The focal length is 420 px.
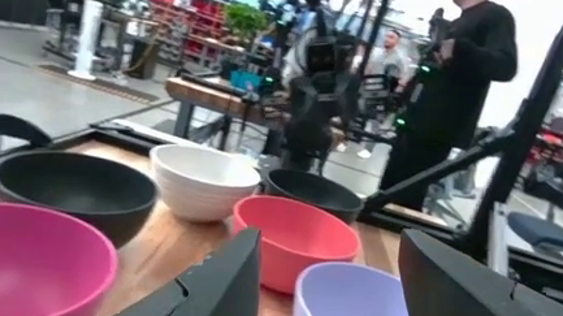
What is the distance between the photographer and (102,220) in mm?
370

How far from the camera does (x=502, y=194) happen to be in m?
0.744

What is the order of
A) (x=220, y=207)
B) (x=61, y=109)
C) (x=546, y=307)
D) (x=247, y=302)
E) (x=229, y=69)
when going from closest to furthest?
1. (x=546, y=307)
2. (x=247, y=302)
3. (x=220, y=207)
4. (x=229, y=69)
5. (x=61, y=109)

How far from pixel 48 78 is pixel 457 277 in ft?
17.088

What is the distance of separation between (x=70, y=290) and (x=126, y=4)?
5031 millimetres

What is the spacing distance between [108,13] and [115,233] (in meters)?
5.065

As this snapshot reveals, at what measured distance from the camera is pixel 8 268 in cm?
32.0

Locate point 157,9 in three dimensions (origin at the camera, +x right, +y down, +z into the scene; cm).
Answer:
(-135.0, -162.4, 474.2)

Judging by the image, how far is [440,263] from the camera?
0.081 meters

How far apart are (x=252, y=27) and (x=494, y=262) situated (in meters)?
2.074

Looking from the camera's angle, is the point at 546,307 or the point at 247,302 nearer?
the point at 546,307

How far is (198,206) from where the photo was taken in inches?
21.59

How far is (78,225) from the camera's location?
335mm

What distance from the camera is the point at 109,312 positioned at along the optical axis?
0.362 metres

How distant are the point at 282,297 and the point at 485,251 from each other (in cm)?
47.8

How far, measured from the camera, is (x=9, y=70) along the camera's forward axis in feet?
14.544

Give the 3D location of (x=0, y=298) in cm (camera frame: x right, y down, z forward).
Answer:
(-20.5, 10.3, 31.0)

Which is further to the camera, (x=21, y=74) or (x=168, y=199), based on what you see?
(x=21, y=74)

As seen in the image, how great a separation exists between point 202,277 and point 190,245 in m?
0.456

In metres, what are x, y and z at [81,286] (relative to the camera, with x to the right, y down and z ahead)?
(-0.155, 0.100, 0.328)

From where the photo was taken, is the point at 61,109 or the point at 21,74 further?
the point at 21,74

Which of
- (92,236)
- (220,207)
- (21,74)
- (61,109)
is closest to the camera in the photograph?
(92,236)

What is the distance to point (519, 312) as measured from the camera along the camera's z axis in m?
0.061
